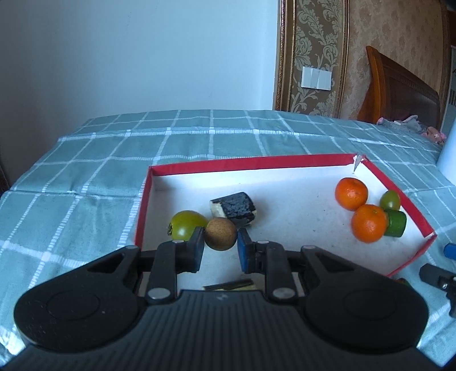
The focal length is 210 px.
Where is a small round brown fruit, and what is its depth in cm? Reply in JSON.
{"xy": [220, 237], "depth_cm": 13.8}
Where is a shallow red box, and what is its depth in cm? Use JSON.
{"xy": [256, 163], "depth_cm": 26.1}
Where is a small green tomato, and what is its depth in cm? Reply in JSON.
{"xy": [390, 200], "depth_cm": 20.1}
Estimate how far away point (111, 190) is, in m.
0.251
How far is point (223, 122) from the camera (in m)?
0.468
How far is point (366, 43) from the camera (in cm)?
76.5
